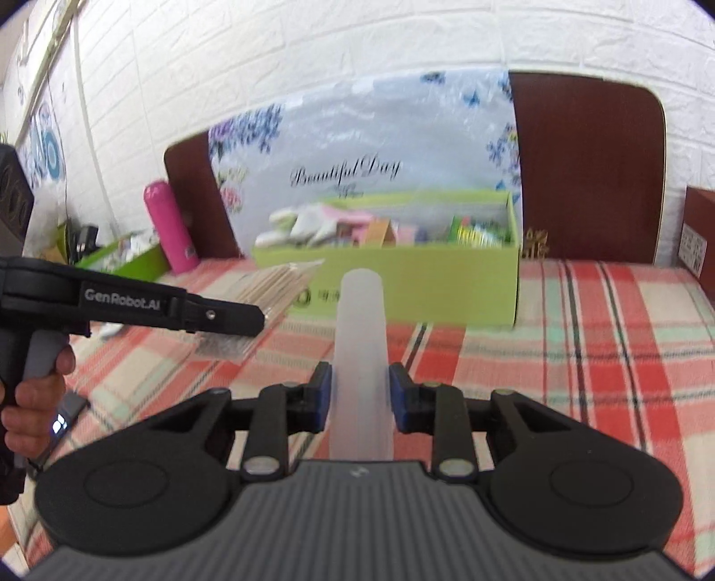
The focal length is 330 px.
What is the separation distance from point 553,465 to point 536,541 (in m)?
0.02

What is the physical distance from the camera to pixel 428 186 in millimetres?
412

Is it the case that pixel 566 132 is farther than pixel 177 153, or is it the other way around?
pixel 177 153

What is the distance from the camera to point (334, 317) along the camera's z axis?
1.206 ft

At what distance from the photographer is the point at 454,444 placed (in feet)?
0.21

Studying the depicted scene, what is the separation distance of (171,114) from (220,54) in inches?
7.12

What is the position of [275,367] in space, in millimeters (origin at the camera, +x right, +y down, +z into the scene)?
(-82, 78, 317)

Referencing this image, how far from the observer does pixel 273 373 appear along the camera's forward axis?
310mm

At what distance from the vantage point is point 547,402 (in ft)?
0.72

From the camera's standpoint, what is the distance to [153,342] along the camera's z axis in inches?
15.53

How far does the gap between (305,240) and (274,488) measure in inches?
12.90

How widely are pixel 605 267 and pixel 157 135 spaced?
2.743 feet

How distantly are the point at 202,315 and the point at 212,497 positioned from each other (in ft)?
0.32

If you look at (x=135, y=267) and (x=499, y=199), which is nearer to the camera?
(x=499, y=199)

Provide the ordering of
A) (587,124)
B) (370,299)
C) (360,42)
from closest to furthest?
1. (370,299)
2. (587,124)
3. (360,42)

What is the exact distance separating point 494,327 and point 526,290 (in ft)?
0.25

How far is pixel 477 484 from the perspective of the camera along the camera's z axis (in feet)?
0.17

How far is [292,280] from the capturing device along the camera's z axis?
0.21 meters

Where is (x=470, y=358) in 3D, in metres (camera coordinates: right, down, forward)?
(0.099, 0.061, 0.277)

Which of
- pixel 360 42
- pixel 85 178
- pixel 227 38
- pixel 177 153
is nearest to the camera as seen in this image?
pixel 360 42

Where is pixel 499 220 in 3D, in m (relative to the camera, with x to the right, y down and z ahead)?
(0.176, -0.086, 0.383)

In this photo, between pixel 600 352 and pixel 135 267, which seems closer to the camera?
pixel 600 352

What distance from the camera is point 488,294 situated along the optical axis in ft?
0.92
